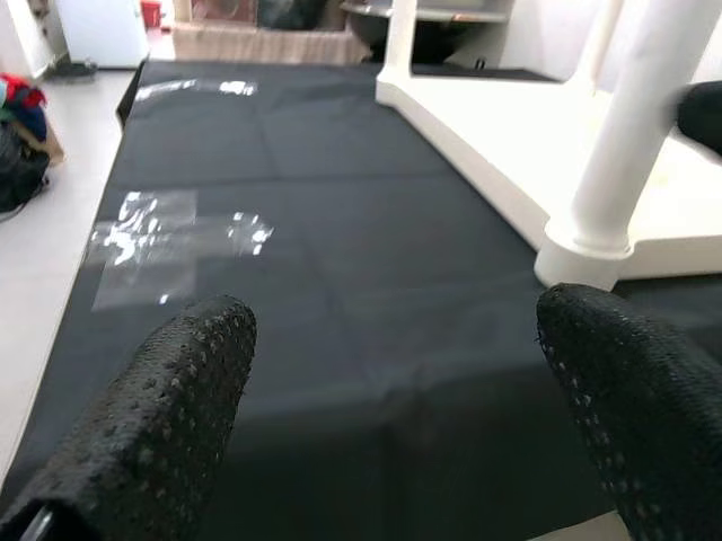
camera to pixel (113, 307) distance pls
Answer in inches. 10.7 in.
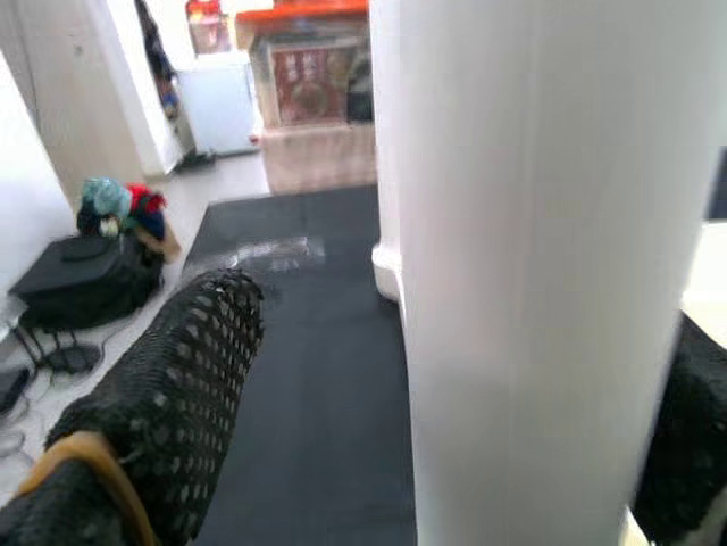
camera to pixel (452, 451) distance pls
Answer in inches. 2.6 in.
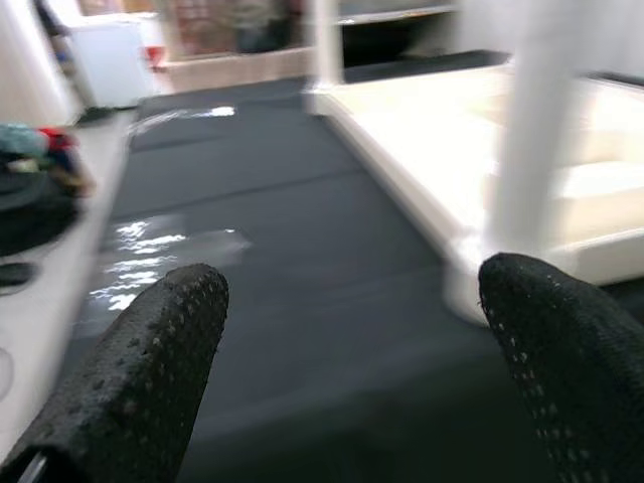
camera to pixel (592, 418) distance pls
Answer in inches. 2.5 in.
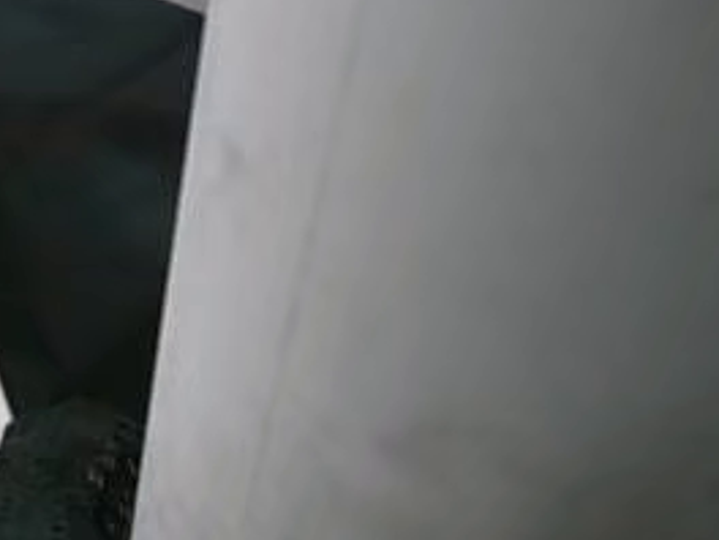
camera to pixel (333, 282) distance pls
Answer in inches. 2.1 in.
